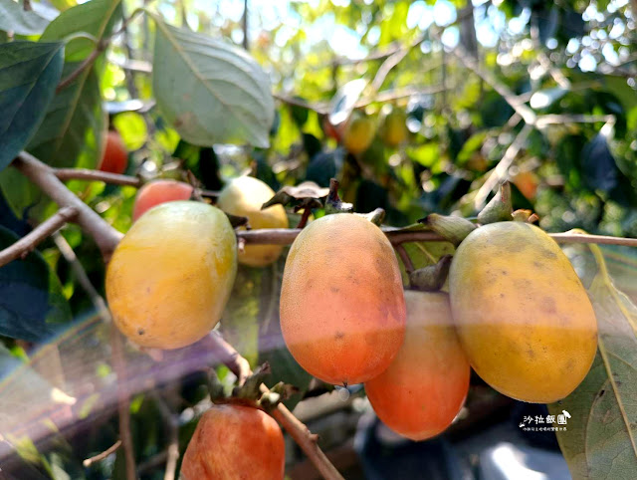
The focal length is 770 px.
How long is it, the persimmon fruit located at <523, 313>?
5 centimetres
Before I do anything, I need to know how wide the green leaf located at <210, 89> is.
4 centimetres
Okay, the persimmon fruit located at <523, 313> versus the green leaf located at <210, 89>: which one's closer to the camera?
The persimmon fruit
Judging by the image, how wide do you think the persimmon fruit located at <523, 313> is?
3 centimetres
